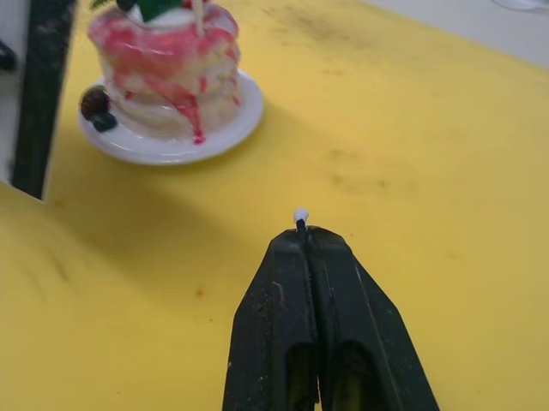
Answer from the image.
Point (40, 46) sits 8.4cm from the camera.
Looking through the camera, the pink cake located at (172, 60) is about 17.3cm away.
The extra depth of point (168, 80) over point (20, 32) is 9.5cm.
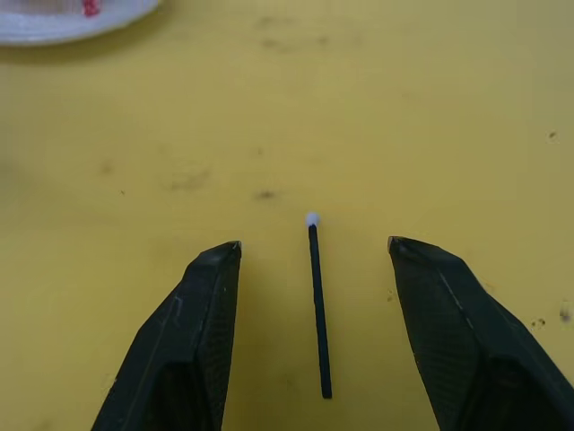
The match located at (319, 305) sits 10.4cm from the camera.
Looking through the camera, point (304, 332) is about 10.0cm away.
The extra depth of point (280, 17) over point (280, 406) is 11.6cm.
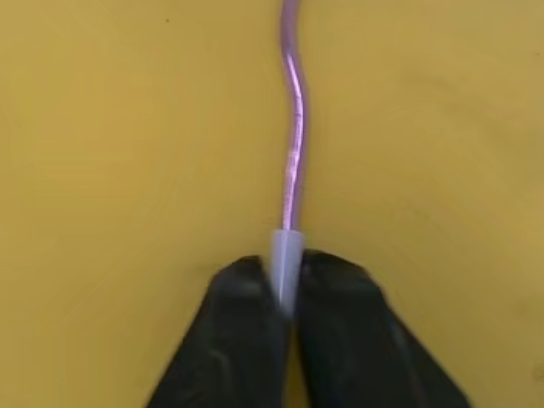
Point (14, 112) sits 10.6cm from the camera.
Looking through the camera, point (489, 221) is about 10.8cm away.
